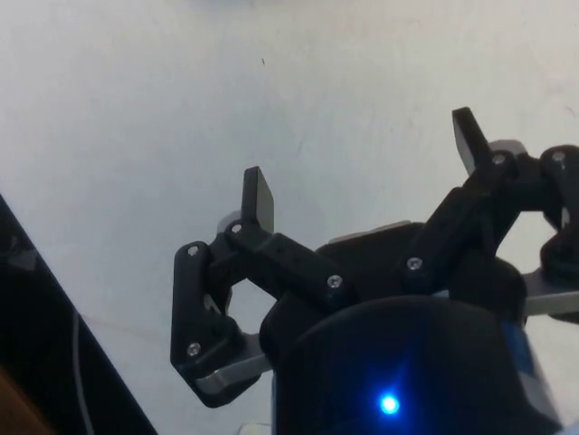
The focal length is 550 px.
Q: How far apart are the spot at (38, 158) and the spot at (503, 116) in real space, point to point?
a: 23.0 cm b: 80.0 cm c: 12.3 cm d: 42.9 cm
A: d
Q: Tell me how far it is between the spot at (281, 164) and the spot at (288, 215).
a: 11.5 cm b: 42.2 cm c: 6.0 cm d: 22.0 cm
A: c
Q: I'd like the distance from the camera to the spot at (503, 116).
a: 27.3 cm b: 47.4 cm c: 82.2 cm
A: b
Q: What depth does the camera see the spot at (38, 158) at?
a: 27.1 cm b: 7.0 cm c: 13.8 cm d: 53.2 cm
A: d
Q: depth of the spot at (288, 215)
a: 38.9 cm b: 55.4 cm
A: b
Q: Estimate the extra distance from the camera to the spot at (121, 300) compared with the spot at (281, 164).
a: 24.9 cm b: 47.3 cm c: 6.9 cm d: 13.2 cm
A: d
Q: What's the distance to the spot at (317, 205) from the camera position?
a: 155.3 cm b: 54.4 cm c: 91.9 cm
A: b
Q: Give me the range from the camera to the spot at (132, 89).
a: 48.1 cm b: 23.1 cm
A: a
